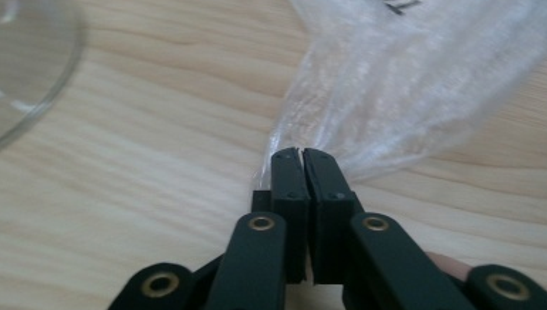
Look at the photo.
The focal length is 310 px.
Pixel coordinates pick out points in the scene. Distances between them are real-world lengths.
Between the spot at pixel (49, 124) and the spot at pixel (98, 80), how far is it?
2.8 cm.
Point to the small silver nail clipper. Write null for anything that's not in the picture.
null
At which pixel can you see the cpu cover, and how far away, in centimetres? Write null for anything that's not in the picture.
null
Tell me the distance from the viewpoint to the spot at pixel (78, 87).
13.9 cm.
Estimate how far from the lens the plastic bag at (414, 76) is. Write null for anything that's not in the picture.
14.4 cm.
